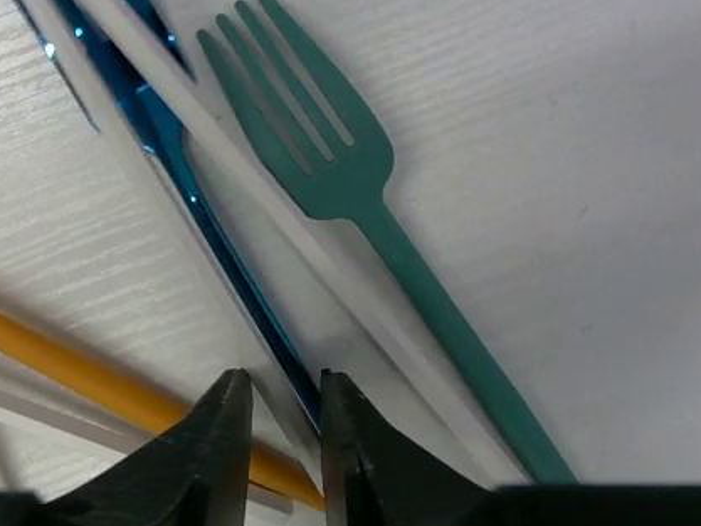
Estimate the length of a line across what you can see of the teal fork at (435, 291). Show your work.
Physical size ≈ 12.9 cm
Endpoints: (224, 15), (569, 467)
Size in pixels = √((569 - 224)² + (467 - 15)²) = 569 px
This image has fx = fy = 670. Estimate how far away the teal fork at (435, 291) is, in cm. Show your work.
Depth = focal length × physical size / size in pixels = 670 × 12.9 / 569 = 15.2 cm
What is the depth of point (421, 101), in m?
0.136
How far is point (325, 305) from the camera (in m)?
0.148
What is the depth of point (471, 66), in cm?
13.4
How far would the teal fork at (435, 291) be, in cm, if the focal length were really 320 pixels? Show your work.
Depth = focal length × physical size / size in pixels = 320 × 12.9 / 569 = 7.3 cm
